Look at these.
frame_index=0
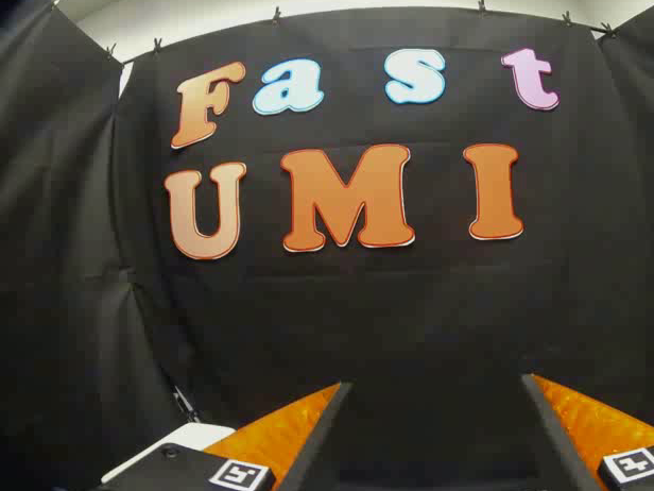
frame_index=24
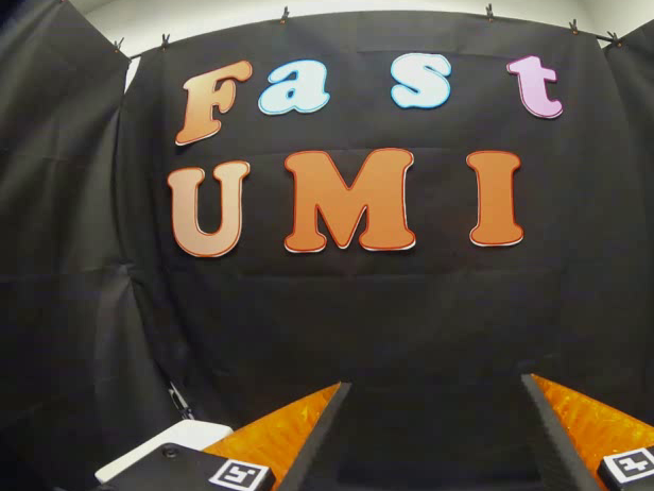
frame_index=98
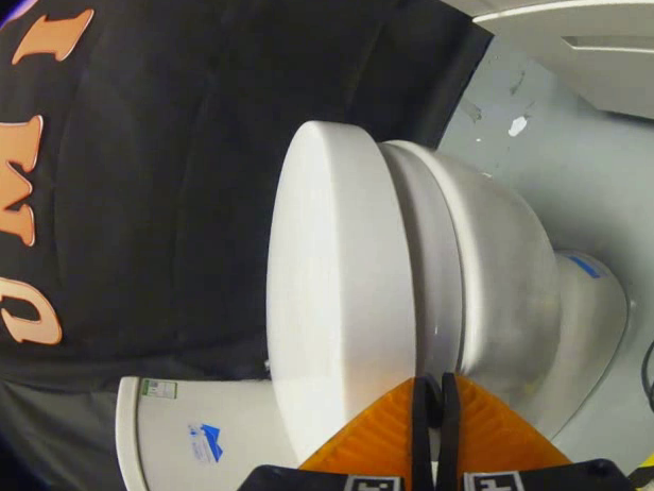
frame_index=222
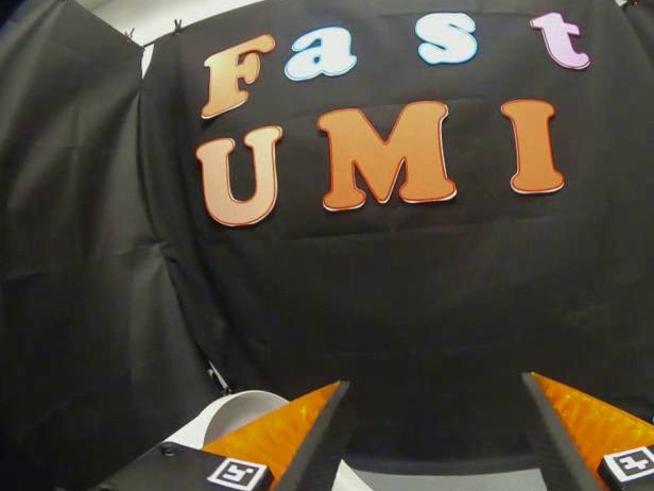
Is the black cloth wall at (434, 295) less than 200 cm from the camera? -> Yes.
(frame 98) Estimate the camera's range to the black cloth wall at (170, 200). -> About 84.0 cm.
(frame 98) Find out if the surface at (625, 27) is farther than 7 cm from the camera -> Yes.
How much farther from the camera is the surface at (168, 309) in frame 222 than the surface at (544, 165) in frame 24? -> 23.7 cm.
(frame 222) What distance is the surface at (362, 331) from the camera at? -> About 104.3 cm.
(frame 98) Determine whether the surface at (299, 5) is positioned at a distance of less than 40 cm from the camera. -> No.
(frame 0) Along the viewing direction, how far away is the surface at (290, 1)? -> About 126.8 cm.
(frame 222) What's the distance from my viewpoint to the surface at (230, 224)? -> About 115.2 cm.
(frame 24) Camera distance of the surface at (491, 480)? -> About 92.1 cm.
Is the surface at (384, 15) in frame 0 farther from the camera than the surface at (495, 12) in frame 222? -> Yes.
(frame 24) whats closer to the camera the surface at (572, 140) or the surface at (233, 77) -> The surface at (572, 140).
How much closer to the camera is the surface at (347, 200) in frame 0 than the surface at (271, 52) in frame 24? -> 16.7 cm.
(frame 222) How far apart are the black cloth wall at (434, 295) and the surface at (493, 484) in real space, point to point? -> About 106.6 cm.
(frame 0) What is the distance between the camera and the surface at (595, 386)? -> About 80.5 cm.
